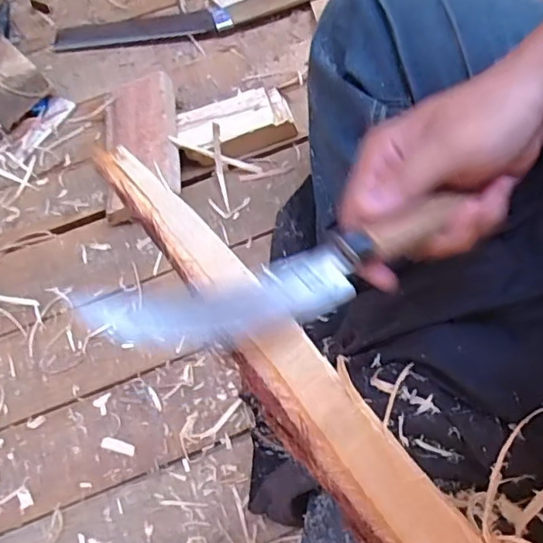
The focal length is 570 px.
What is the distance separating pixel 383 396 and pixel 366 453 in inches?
3.42

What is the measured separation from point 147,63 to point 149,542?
504 mm

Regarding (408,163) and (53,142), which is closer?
(408,163)

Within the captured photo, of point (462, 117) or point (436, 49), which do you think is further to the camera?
point (436, 49)

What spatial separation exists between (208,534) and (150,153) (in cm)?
36.1

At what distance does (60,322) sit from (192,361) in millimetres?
137

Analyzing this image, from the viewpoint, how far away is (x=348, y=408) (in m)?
0.23

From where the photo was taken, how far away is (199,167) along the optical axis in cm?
61.8

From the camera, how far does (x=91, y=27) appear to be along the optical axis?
713 millimetres

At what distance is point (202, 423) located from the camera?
51.2 centimetres

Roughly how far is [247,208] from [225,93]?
0.15 meters

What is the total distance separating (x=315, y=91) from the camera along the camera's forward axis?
0.45 m

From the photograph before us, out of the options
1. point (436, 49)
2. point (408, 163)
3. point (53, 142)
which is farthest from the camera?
point (53, 142)

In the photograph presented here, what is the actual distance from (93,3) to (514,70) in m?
0.59

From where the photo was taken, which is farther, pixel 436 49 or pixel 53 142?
pixel 53 142

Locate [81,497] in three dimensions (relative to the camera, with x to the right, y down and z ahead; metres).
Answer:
(-0.161, 0.198, 0.502)

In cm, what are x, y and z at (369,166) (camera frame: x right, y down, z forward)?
(5.0, -5.0, 28.3)

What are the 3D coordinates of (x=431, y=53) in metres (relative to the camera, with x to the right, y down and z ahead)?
(0.112, -0.147, 0.395)

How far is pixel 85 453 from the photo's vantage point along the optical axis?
1.704 feet

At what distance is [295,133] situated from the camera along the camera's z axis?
0.61 metres

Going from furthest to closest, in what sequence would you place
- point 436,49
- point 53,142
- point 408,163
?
point 53,142, point 436,49, point 408,163

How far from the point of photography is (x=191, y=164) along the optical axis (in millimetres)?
614

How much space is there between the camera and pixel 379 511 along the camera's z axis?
0.767 ft
